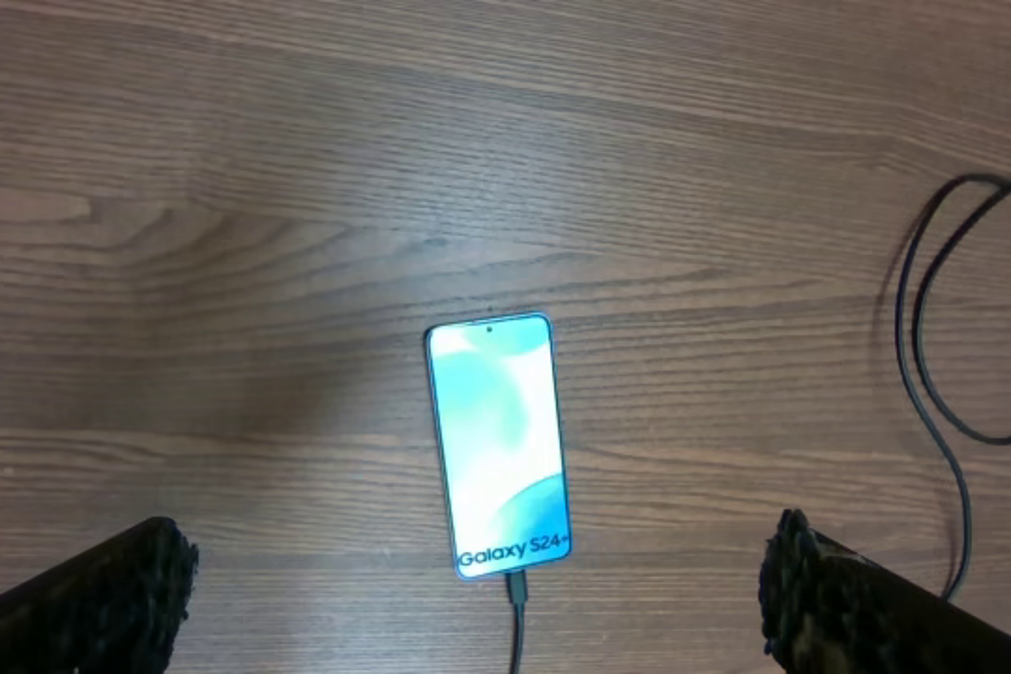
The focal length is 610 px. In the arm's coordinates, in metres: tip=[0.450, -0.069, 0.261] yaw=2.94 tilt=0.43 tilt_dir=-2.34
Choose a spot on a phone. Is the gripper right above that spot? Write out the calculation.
Phone: pixel (489, 354)
Spot straight below the gripper: (370, 353)
Offset right in the image ≈ 0.069 m
Offset up in the image ≈ -0.001 m
Image right, in the arm's axes = (cos(yaw), sin(yaw)) = (cos(2.94), sin(2.94)) = (-0.980, 0.200)
Image up, in the arm's axes = (-sin(yaw), cos(yaw)) = (-0.200, -0.980)
Move = offset right × image right + offset up × image up = 0.069 × (-0.980, 0.200) + (-0.001) × (-0.200, -0.980) = (-0.067, 0.015) m
Target = tip + move = (0.450, -0.069) + (-0.067, 0.015) = (0.383, -0.054) m
Distance to move = √((-0.067)² + 0.015²) = 0.069 m
Lined up (within 0.02 m)? 0.069 ≥ 0.02, so no
